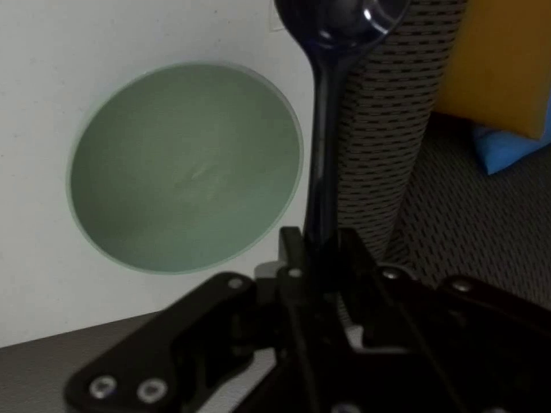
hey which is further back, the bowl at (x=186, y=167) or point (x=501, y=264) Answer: Looks like point (x=501, y=264).
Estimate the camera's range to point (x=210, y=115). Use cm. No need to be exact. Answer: 31 centimetres from the camera.
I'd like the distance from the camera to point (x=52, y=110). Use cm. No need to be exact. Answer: Roughly 27 centimetres from the viewpoint.
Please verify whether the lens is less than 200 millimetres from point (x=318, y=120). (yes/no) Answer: Yes
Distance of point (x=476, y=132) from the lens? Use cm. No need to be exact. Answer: 66 centimetres.
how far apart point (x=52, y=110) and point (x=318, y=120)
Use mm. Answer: ~204 millimetres
